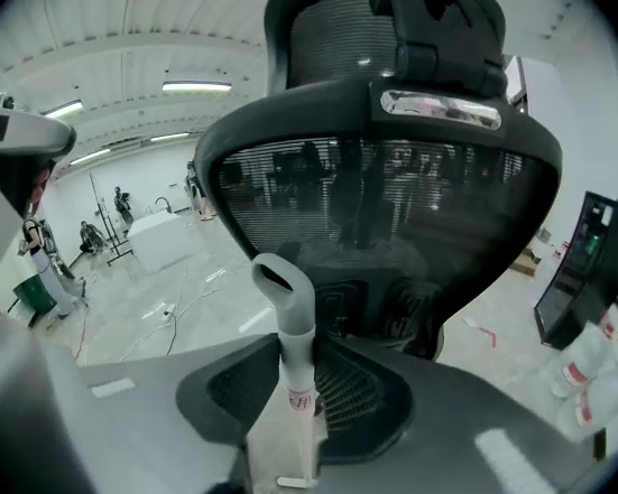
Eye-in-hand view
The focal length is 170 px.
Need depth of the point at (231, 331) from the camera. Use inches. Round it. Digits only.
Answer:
42
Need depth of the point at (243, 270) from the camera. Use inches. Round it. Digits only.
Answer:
68
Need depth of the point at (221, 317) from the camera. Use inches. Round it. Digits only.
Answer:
46
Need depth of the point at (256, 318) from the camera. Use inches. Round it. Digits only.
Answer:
46
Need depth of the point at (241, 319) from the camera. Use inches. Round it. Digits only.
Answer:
45
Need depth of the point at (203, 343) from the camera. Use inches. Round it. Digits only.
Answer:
37
